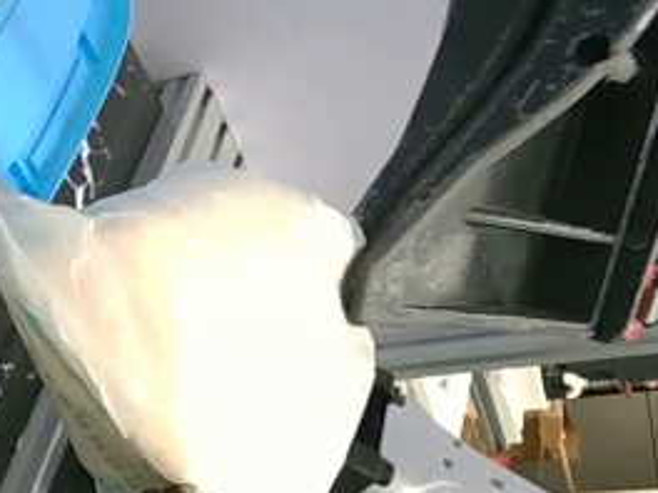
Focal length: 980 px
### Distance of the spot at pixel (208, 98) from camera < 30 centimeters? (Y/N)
N

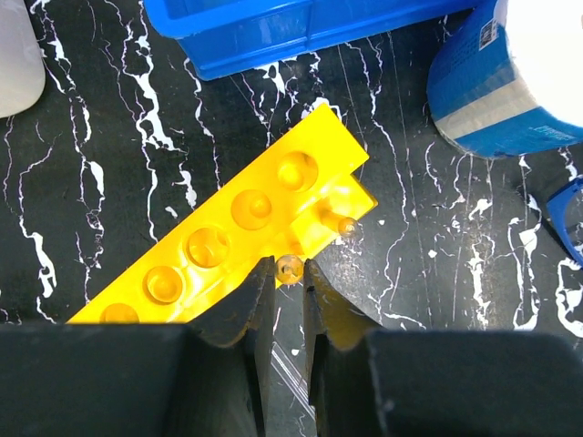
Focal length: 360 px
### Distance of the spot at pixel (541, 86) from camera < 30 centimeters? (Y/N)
Y

